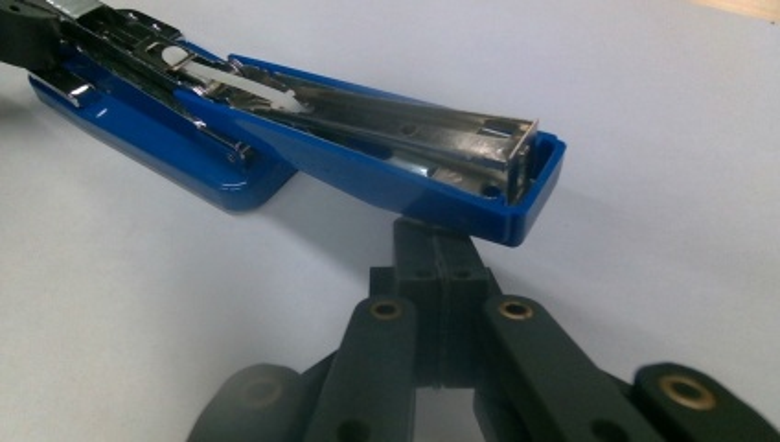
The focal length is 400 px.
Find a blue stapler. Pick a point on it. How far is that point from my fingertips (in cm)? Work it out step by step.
Where the fingertips would meet: pixel (421, 243), depth ≈ 11.2 cm
Blue stapler: pixel (234, 122), depth ≈ 11.5 cm
Ahead = object depth − fingertip depth = 11.5 − 11.2 = 0.3 cm
Right of the fingertips ≈ -5.4 cm
Down from the fingertips ≈ -3.5 cm
Distance = √(ahead² + right² + down²) = √(0.3² + (-5.4)² + (-3.5)²) = 6.4 cm
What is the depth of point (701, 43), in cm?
18.3
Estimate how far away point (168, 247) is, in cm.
12.9
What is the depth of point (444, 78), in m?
0.174
